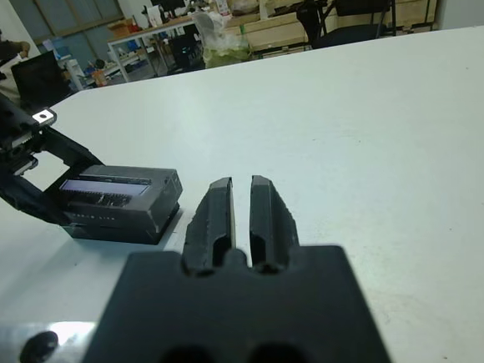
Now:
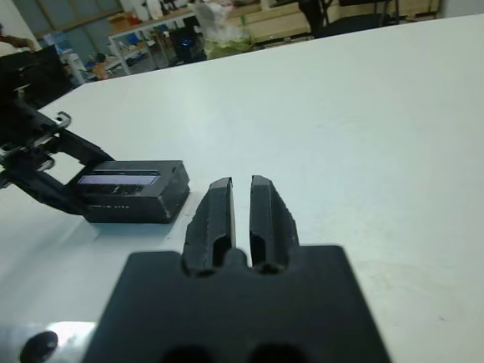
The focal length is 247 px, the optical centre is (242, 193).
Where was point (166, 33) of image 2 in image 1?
[165, 41]
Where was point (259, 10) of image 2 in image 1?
[258, 19]
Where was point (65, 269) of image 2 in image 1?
[47, 288]
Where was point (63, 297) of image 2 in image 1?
[43, 320]
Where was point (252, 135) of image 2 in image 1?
[248, 146]
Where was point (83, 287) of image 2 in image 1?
[65, 309]
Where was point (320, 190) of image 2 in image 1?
[317, 207]
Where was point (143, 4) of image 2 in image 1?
[144, 12]
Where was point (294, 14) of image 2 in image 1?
[293, 24]
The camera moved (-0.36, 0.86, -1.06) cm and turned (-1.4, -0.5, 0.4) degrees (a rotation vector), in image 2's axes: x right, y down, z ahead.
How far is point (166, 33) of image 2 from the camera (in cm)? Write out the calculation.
In image 1: (165, 41)
Lens distortion: small
Corrected for the turn = (165, 41) rotated by (1.4, 0.5, -0.4) degrees = (165, 34)
Shift in x = 165 - 166 = -1 px, too small to triangulate
Depth ~ 372.0 cm
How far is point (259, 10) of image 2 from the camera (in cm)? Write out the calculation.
In image 1: (258, 19)
Lens distortion: small
Corrected for the turn = (258, 19) rotated by (1.4, 0.5, -0.4) degrees = (259, 10)
Shift in x = 259 - 259 = 0 px, too small to triangulate
Depth ~ 238.8 cm
